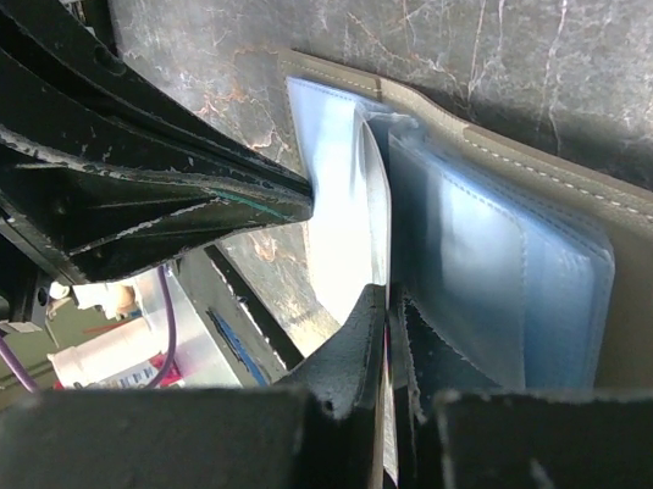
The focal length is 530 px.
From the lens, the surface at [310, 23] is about 16.7 cm away.
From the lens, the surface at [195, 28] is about 25.9 cm away.
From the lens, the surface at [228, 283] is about 38.4 cm away.
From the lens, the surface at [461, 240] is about 12.5 cm away.
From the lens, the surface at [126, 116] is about 15.7 cm away.
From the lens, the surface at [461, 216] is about 12.2 cm away.
